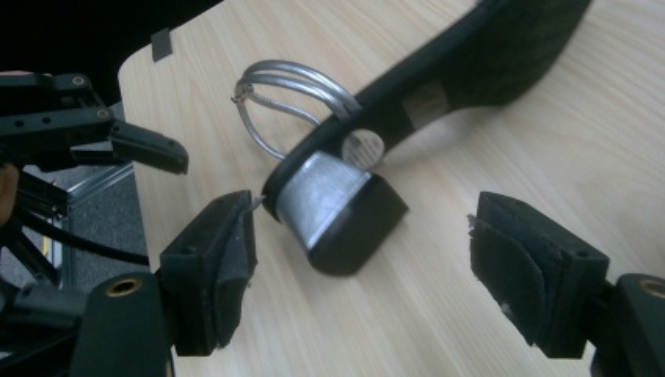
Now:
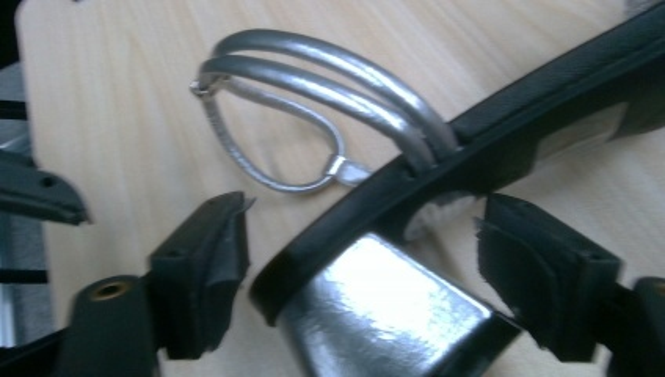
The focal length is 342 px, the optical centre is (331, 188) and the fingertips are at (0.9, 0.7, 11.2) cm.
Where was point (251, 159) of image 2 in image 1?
[268, 145]
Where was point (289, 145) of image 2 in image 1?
[291, 136]
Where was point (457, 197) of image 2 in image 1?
[364, 133]
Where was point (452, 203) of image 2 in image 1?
[364, 137]
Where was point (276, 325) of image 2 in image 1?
[281, 221]
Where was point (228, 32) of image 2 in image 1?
[251, 64]
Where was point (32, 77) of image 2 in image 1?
[129, 110]
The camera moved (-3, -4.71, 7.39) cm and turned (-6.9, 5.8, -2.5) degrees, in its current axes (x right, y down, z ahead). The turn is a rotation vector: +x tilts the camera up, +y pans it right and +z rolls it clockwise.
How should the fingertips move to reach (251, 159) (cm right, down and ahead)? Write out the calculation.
Same point in image 1: (268, 145)
Lens distortion: small
Corrected for the turn = (268, 145) rotated by (6.9, -5.8, 2.5) degrees = (232, 97)
Parallax in y = 97 − 159 = -62 px
Pixels from centre = 97 − 188 = -91 px
Depth = (focal length × move down − pixels from centre × move ahead) / parallax = (342 × (-4.71) − (-91) × 7.39) / (-62) = (-1610.82 − (-672.49)) / (-62) = -938.33 / (-62) = 15.1 cm
Right of the camera = (x − centre x) × depth / focal length = (251 − 331) × 15.1 / 342 = -3.5 cm
Down from the camera = (y − centre y) × depth / focal length = (159 − 188) × 15.1 / 342 = -1.3 cm
Offset = (right, down, depth) − fingertips = (-3.5, -1.3, 15.1) − (0.9, 0.7, 11.2) = (-4.4, -2.0, 3.9) cm
If I closed now, would that point be between the fingertips? no
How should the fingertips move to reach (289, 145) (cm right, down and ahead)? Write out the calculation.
Same point in image 1: (291, 136)
Lens distortion: small
Corrected for the turn = (291, 136) rotated by (6.9, -5.8, 2.5) degrees = (257, 89)
Parallax in y = 89 − 145 = -56 px
Pixels from centre = 89 − 188 = -99 px
Depth = (focal length × move down − pixels from centre × move ahead) / parallax = (342 × (-4.71) − (-99) × 7.39) / (-56) = (-1610.82 − (-731.61)) / (-56) = -879.21 / (-56) = 15.7 cm
Right of the camera = (x − centre x) × depth / focal length = (289 − 331) × 15.7 / 342 = -1.9 cm
Down from the camera = (y − centre y) × depth / focal length = (145 − 188) × 15.7 / 342 = -2.0 cm
Offset = (right, down, depth) − fingertips = (-1.9, -2.0, 15.7) − (0.9, 0.7, 11.2) = (-2.8, -2.7, 4.5) cm
If I closed now, would that point be between the fingertips? no
